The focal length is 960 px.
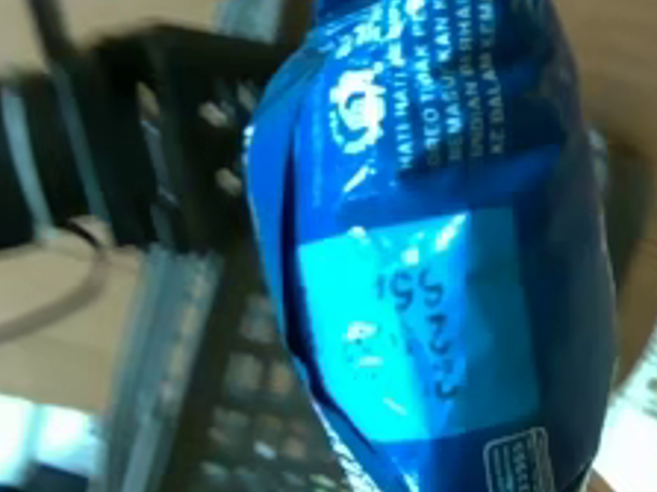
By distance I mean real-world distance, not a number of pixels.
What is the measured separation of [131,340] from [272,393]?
308mm

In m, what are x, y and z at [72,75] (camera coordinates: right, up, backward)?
(-0.079, 0.054, -0.314)

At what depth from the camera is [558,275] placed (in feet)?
0.260

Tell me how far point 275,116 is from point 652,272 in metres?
0.545

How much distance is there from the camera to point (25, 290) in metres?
0.917

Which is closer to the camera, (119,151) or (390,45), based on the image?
(390,45)

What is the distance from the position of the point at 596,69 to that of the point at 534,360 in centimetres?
69.4

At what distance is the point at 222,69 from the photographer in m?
0.304

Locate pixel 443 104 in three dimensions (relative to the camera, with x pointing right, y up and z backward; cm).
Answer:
(1.0, 1.1, -7.7)

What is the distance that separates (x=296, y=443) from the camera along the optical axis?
0.586 meters

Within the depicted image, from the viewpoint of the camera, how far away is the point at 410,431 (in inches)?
3.12

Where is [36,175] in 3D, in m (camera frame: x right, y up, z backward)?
(-0.095, 0.023, -0.332)

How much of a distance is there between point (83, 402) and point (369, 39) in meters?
0.916

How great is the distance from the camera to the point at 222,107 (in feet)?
1.011

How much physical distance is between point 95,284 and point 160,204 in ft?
2.082

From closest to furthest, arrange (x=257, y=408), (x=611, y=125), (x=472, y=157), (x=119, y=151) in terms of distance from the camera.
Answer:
(x=472, y=157), (x=119, y=151), (x=257, y=408), (x=611, y=125)

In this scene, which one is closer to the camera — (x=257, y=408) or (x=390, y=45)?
(x=390, y=45)

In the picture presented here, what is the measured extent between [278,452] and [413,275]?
1.714ft

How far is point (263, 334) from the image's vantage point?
55.4 cm

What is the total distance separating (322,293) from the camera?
0.083 meters

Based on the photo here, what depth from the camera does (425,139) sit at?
0.078 meters

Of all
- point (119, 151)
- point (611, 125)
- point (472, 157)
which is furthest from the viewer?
point (611, 125)
